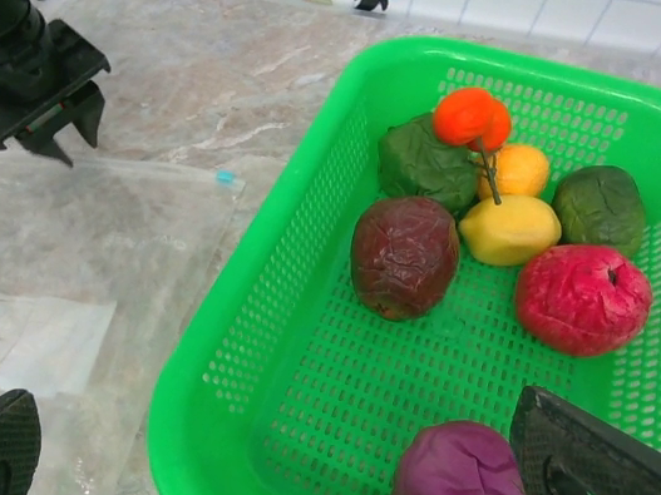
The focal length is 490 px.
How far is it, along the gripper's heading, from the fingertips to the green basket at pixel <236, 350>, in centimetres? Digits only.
15.4
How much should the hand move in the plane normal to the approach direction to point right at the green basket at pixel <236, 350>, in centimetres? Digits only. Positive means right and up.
[-2.0, -10.9]
